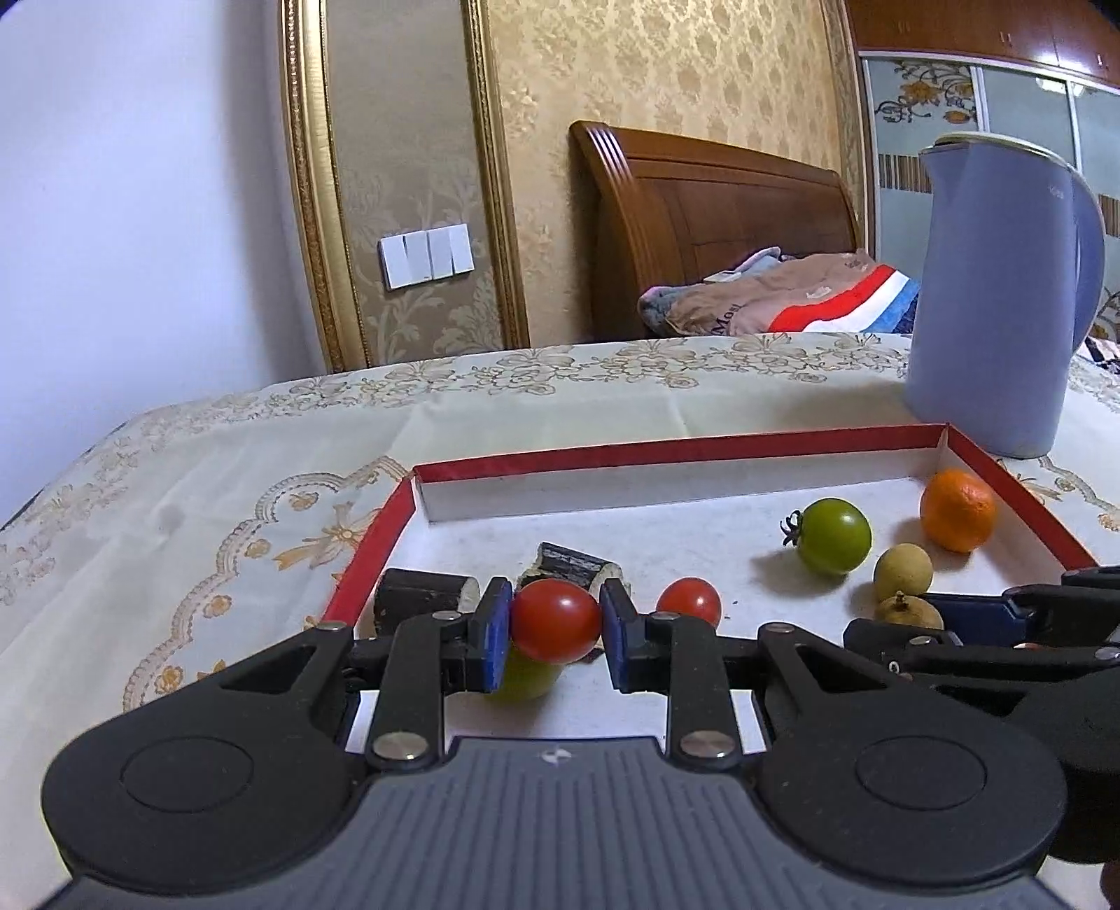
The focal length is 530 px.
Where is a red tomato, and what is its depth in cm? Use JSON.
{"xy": [554, 617], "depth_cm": 12.9}
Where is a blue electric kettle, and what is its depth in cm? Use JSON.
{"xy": [981, 380], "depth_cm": 28.1}
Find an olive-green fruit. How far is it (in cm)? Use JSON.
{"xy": [904, 570], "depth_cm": 17.5}
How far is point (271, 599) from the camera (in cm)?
23.6
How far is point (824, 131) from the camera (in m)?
1.921
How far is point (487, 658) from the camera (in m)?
0.101
